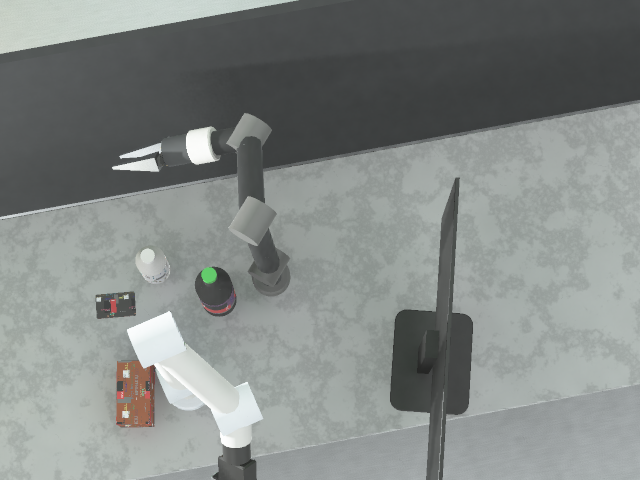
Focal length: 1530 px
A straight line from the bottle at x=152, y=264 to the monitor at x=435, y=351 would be 0.63 meters long.
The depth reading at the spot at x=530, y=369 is 3.30 meters.
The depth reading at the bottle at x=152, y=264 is 3.21 meters.
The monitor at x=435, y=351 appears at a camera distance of 3.03 meters.
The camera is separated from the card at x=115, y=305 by 3.33 meters.
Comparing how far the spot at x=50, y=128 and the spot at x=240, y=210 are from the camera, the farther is the spot at x=50, y=128.
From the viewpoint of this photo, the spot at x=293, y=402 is 3.29 meters away.
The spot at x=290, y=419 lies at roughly 3.28 meters from the camera.
